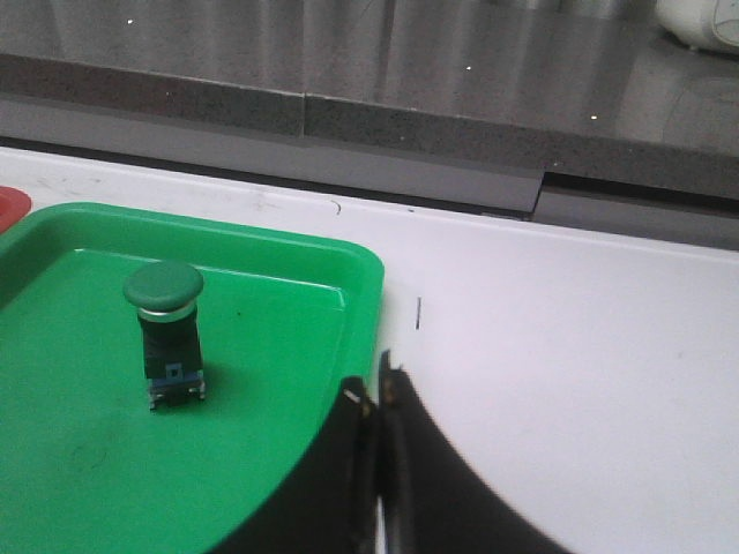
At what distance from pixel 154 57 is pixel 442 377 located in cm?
40.7

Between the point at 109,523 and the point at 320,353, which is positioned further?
the point at 320,353

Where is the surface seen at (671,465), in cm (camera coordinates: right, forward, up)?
(17.1, 32.2, -11.3)

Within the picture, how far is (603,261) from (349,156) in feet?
0.82

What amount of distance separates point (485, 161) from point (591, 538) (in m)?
0.32

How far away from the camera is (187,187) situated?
0.54m

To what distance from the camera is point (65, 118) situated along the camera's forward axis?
55.3cm

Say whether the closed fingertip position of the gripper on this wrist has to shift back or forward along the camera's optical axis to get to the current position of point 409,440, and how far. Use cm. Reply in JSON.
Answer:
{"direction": "back", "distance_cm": 3.1}

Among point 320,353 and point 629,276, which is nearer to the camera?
point 320,353

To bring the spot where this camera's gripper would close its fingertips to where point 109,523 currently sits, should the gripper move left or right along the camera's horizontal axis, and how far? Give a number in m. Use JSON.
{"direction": "left", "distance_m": 0.119}

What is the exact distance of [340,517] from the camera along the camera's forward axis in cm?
6.7

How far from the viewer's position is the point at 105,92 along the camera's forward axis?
520 mm

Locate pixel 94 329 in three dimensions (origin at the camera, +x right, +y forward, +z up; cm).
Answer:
(-17.1, 36.0, -4.1)

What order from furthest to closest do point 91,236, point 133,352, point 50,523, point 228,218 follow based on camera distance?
point 228,218
point 91,236
point 133,352
point 50,523

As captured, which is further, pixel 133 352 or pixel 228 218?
pixel 228 218

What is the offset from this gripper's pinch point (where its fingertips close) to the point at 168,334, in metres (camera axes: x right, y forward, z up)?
(-0.104, 0.174, -0.004)

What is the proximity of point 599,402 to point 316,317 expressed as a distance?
19.0 cm

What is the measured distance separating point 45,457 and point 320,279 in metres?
0.21

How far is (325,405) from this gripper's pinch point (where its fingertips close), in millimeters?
211

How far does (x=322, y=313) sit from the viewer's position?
400mm

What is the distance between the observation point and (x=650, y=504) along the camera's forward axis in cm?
29.8

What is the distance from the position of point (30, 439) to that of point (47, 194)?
0.914 ft

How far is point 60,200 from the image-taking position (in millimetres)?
493

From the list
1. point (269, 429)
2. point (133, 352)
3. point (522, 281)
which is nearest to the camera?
point (269, 429)

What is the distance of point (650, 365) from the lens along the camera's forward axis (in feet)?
1.29

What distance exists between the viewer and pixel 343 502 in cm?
7.0

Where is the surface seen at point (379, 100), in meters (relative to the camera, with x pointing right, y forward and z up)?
(0.012, 0.509, 0.145)
